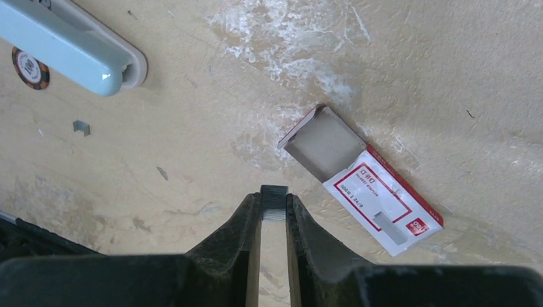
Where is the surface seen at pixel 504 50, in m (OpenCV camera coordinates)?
(0.112, -0.050, 0.154)

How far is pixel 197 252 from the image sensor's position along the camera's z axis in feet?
0.272

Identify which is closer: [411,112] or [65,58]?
[411,112]

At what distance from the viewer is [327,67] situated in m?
0.189

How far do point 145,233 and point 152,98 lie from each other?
14.7cm

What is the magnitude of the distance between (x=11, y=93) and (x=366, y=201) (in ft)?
1.119

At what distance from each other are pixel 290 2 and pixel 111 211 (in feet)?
0.888

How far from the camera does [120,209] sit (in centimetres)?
32.3

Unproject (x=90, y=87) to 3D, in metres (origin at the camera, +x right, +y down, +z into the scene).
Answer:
(-0.119, -0.044, 0.215)

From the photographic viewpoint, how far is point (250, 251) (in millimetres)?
86

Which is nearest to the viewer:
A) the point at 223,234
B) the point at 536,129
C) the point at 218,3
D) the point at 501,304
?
the point at 501,304

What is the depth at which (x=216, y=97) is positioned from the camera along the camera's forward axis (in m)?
0.227

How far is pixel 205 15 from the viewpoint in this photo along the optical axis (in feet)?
0.676

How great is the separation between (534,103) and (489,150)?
0.100ft

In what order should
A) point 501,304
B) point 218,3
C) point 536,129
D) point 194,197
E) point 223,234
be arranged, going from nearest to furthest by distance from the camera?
point 501,304 → point 223,234 → point 536,129 → point 218,3 → point 194,197

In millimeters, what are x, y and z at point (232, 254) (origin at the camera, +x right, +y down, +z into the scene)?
(-10, 26, 82)

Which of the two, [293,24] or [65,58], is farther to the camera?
[65,58]

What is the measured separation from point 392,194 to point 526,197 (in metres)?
0.072

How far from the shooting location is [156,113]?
254mm

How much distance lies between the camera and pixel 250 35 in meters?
0.199

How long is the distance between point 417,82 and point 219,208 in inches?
6.97

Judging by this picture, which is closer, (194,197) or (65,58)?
(65,58)

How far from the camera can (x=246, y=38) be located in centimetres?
20.1
